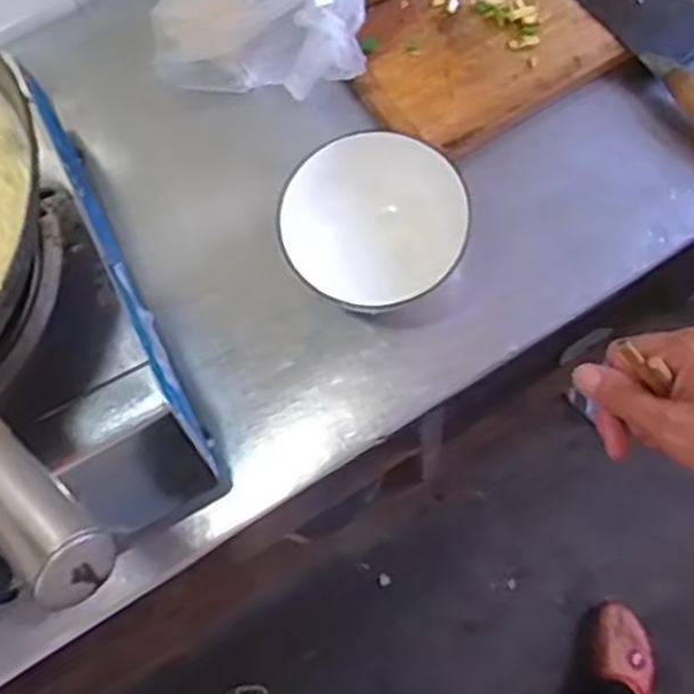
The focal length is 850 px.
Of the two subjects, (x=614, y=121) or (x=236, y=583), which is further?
(x=236, y=583)

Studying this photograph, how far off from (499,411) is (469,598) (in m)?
0.272

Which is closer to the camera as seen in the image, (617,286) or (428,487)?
(617,286)

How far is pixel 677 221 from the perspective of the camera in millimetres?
664

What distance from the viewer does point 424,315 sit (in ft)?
2.217

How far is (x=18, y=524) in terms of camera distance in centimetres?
37.4

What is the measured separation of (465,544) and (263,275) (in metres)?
0.793

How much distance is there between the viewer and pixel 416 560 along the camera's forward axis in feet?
4.358

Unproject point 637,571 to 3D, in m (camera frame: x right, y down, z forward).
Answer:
(0.431, 0.326, 1.304)

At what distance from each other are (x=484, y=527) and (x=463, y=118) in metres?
0.817

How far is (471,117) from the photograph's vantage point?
0.683 meters

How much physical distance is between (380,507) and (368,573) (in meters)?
0.096

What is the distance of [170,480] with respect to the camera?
63.9 centimetres

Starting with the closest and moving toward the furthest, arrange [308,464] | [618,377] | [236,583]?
[618,377] → [308,464] → [236,583]

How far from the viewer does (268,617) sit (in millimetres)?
1306

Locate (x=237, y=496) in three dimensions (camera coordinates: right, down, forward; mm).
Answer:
(-79, 106, 649)

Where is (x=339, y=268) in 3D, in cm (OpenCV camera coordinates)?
(-0.5, -6.3, 66.4)

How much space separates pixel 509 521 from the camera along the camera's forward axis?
1.346m

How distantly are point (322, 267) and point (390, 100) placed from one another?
0.155 meters

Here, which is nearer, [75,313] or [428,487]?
[75,313]

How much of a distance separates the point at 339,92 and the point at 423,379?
262 mm

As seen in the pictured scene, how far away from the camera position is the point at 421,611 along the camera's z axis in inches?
51.08

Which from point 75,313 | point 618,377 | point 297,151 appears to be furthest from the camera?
point 297,151
